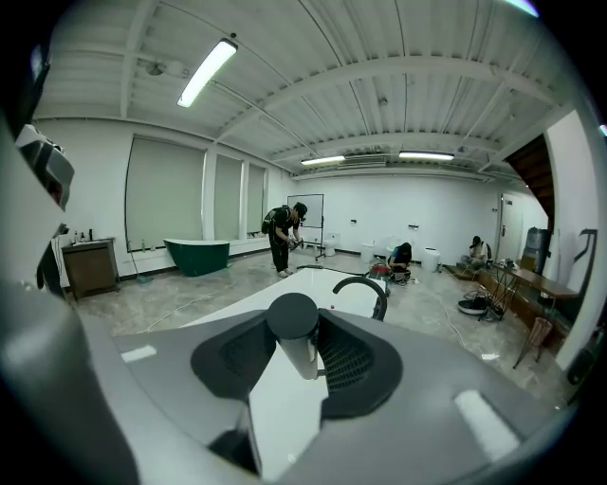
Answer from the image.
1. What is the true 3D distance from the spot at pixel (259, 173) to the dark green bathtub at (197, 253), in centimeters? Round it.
Approx. 301 cm.
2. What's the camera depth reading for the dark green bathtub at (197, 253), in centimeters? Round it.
Approx. 218 cm.
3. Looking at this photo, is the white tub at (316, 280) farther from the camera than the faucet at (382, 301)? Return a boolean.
True
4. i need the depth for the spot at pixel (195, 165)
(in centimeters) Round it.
Approx. 255 cm.
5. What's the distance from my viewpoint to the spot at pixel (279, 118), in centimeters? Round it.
Approx. 223 cm.
